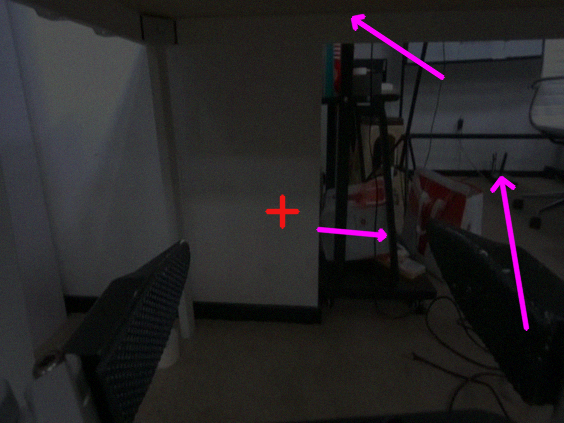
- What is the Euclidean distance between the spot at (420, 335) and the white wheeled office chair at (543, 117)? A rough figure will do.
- 64 in
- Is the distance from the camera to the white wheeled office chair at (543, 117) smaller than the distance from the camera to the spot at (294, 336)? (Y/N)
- N
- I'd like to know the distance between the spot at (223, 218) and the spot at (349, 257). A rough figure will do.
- 19 in
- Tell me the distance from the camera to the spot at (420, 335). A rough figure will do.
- 37 in
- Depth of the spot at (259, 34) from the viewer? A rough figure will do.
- 26 in
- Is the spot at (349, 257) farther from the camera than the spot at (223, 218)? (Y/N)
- Y
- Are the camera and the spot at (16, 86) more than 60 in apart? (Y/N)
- N
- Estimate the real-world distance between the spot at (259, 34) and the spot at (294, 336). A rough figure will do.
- 26 in
